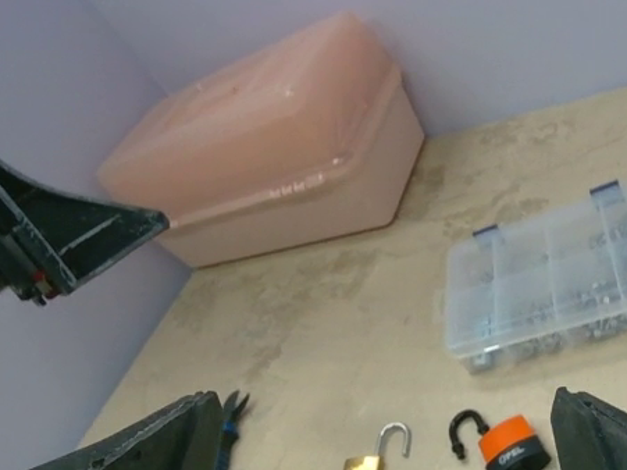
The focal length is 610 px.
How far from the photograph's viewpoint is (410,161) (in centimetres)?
81.2

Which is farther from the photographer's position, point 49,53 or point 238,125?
point 49,53

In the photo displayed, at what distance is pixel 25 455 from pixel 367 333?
50.5 centimetres

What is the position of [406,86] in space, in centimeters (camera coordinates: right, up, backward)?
(12.8, 20.0, -82.5)

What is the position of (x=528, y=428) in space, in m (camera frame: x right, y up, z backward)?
(0.161, -0.145, -0.427)

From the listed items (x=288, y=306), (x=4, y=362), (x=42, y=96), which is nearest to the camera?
(x=288, y=306)

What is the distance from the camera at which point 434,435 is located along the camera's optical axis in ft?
1.627

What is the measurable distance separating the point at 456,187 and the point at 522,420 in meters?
0.364

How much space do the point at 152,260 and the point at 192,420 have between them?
0.889m

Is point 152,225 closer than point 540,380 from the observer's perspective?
Yes

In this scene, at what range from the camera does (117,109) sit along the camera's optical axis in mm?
987

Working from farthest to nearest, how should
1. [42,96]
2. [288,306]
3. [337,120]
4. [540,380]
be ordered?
1. [42,96]
2. [288,306]
3. [337,120]
4. [540,380]

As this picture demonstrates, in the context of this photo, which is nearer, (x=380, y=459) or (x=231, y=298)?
(x=380, y=459)

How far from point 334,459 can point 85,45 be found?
2.399 ft

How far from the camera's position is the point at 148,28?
96.5 cm

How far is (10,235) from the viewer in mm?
394

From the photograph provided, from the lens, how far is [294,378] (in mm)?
664

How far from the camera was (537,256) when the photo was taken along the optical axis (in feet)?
1.699

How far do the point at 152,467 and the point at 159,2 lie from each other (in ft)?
2.990

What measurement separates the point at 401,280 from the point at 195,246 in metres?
0.377

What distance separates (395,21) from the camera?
764 mm

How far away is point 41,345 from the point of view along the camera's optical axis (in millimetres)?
861

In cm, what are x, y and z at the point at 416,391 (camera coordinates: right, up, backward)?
(9.5, -14.5, -54.5)
